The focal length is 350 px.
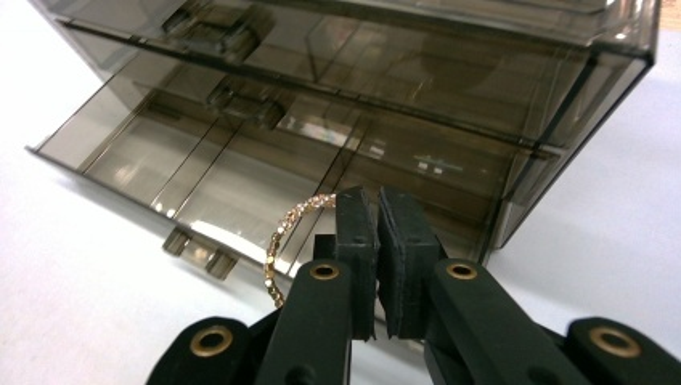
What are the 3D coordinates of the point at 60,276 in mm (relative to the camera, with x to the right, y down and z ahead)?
(-143, 43, 177)

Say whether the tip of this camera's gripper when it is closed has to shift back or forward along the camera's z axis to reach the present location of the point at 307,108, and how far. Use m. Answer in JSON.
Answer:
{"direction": "forward", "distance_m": 0.024}

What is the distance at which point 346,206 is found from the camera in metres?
0.094

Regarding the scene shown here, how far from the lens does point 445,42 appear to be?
0.288ft

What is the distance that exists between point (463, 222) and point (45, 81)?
313 millimetres

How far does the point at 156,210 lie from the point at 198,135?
0.054 m

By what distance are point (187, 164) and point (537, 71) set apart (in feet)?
0.596

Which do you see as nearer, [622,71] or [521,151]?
[622,71]

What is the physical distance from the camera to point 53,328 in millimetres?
164

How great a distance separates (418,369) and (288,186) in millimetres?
106

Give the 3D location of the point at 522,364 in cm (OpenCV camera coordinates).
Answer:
(2.5, 2.4, 4.8)

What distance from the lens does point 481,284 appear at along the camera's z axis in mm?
66

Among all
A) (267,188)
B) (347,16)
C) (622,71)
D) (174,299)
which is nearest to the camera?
(622,71)

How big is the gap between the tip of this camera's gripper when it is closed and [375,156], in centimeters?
4.6

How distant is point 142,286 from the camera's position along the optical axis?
16.9 cm

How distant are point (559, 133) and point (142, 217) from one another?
195mm

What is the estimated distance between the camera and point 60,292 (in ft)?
0.566

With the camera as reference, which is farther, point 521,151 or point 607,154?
point 607,154

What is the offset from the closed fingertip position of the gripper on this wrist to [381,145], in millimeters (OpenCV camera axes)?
(8, -26, 29)

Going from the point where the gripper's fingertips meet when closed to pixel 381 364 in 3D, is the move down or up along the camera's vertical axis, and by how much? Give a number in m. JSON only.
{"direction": "down", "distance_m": 0.063}

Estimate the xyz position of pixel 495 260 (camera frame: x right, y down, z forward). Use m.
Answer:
(0.069, 0.030, 0.154)

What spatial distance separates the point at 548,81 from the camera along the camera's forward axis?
8.3 cm

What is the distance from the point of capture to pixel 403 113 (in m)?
0.115

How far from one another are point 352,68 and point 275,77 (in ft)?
0.112

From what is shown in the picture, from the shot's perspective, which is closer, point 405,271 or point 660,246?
point 405,271

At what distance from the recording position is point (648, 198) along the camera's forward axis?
160mm

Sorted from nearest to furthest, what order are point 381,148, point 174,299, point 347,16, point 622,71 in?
1. point 622,71
2. point 347,16
3. point 381,148
4. point 174,299
